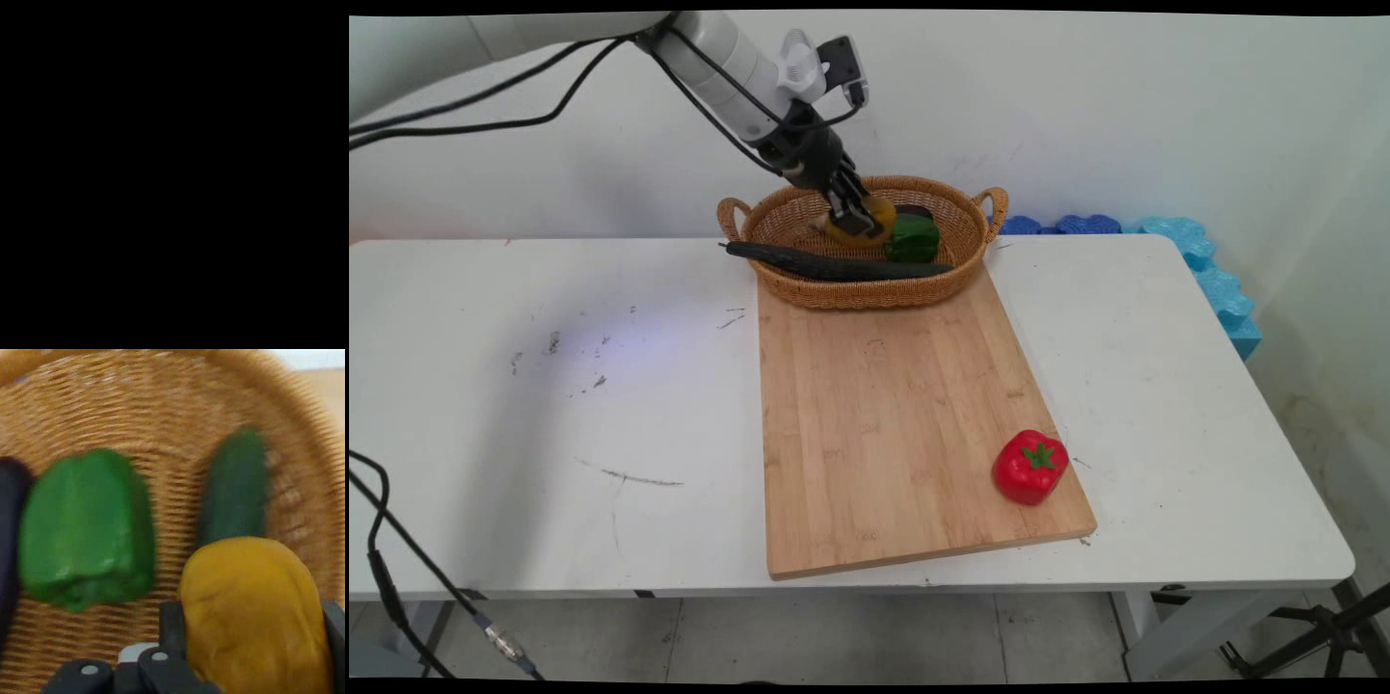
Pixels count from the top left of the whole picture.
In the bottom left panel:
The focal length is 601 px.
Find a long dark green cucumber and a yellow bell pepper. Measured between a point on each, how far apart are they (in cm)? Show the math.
Long dark green cucumber: at (235, 483), depth ~ 31.4 cm
Yellow bell pepper: at (260, 629), depth ~ 17.0 cm
Difference across the image ~ 6.2 cm
Depth difference = 31.4 - 17.0 = 14.4 cm
Total distance = sqrt(difference across the image**2 + depth difference**2) = sqrt(6.2**2 + 14.4**2) = 15.7 cm
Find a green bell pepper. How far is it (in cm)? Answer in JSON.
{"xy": [86, 530], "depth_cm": 30.0}
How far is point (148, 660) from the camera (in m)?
0.145
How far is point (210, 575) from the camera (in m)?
0.184
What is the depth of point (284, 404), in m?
0.316
